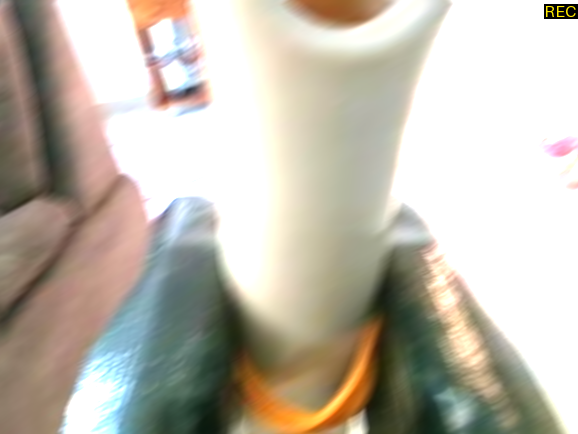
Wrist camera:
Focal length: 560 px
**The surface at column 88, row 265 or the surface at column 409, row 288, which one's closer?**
The surface at column 409, row 288 is in front.

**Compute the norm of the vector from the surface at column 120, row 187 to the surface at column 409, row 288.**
Somewhere around 1.006 m.

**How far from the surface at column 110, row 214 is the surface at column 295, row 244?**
It comes to 0.959 m.

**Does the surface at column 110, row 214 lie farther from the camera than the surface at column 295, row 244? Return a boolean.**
true

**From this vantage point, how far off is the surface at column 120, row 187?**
It's about 1.018 m away.

